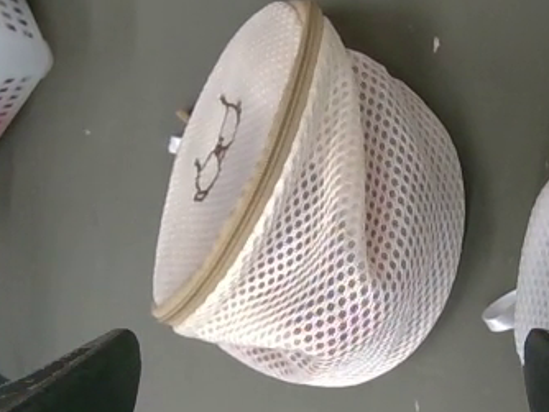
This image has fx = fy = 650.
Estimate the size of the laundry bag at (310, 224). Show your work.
Actual size: about 14.7 cm
Opposite edges: (245, 363), (384, 68)
Size in the image = sqrt((384 - 245)^2 + (363 - 68)^2) = 326 px
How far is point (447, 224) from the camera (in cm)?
28.2
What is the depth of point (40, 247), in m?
0.51
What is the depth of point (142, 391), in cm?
45.7
